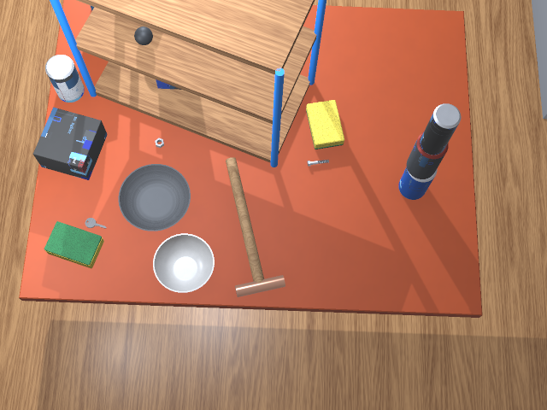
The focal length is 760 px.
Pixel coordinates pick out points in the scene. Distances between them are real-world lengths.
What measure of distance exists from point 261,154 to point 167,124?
0.801 feet

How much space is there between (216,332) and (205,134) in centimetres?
78.1

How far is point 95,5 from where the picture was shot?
4.785ft

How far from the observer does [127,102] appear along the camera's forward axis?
1.85m

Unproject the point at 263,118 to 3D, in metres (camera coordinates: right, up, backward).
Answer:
(-0.021, 0.184, -1.613)

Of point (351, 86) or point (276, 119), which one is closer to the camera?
point (276, 119)

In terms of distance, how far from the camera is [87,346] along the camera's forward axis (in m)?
2.34

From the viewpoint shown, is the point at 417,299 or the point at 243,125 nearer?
the point at 417,299

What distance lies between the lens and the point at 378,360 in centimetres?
234.6

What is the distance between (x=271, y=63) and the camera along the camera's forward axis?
141.3 cm

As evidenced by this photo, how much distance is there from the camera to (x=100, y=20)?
1680 millimetres

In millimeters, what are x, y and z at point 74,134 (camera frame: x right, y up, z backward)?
(-456, 162, -1749)

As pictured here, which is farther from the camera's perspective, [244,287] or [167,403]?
[167,403]

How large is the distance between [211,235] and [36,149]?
0.44 meters

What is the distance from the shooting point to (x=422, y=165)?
1611mm

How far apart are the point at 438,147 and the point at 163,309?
1175 mm

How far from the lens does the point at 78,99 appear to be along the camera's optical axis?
1.86 metres
